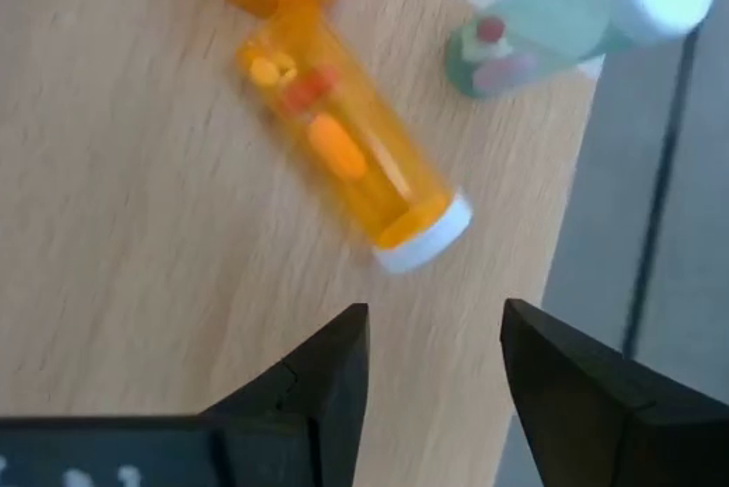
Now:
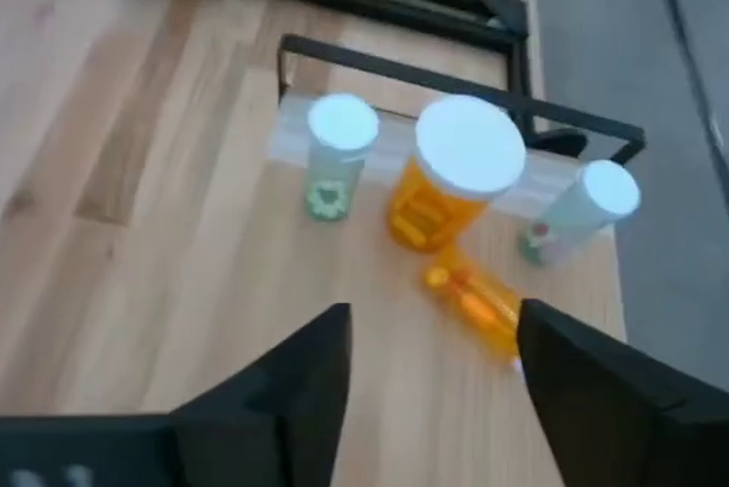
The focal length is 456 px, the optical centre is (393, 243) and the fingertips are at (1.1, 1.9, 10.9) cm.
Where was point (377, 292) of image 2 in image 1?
[138, 70]
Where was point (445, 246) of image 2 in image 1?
[293, 7]
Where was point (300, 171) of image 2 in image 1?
out of view
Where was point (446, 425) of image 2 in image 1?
[230, 340]
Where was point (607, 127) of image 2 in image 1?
out of view
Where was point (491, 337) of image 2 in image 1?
[351, 200]
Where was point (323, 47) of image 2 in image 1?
out of view
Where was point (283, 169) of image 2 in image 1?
out of view
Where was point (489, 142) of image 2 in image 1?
out of view
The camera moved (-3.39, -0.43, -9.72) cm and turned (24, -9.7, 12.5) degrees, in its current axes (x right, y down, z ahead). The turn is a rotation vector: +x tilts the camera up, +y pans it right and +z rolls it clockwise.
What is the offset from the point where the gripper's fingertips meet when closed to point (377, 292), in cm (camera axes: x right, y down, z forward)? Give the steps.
Match in image 1: (138, 70)
Lens distortion: small
Corrected for the turn = (138, 70) rotated by (-24, 9.7, -12.5) degrees = (232, 317)
Disparity in x = 232 − 377 = -145 px
Pixels from centre = 232 − 393 = -161 px
Depth = (focal length × move right − pixels from centre × move ahead) / disparity = (456 × (-3.39) − (-161) × (-9.72)) / (-145) = (-1545.84 − 1564.92) / (-145) = -3110.76 / (-145) = 21.5 cm
Right of the camera = (x − centre x) × depth / focal length = (377 − 393) × 21.5 / 456 = -0.8 cm
Down from the camera = (y − centre y) × depth / focal length = (292 − 243) × 21.5 / 456 = 2.3 cm
From the fingertips = (right, down, depth) − fingertips = (-0.8, 2.3, 21.5) − (1.1, 1.9, 10.9) = (-1.9, 0.4, 10.6) cm
Would closing now pinch that exact spot? no
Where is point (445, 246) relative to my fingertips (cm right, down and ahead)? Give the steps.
Match in image 1: (293, 7)
Lens distortion: small
Corrected for the turn = (293, 7) rotated by (-24, 9.7, -12.5) degrees = (355, 233)
Disparity in x = 355 − 445 = -90 px
Pixels from centre = 355 − 393 = -38 px
Depth = (focal length × move right − pixels from centre × move ahead) / disparity = (456 × (-3.39) − (-38) × (-9.72)) / (-90) = (-1545.84 − 369.36) / (-90) = -1915.2 / (-90) = 21.3 cm
Right of the camera = (x − centre x) × depth / focal length = (445 − 393) × 21.3 / 456 = 2.4 cm
Down from the camera = (y − centre y) × depth / focal length = (246 − 243) × 21.3 / 456 = 0.1 cm
From the fingertips = (right, down, depth) − fingertips = (2.4, 0.1, 21.3) − (1.1, 1.9, 10.9) = (1.3, -1.8, 10.4) cm
Would closing now pinch that exact spot? no
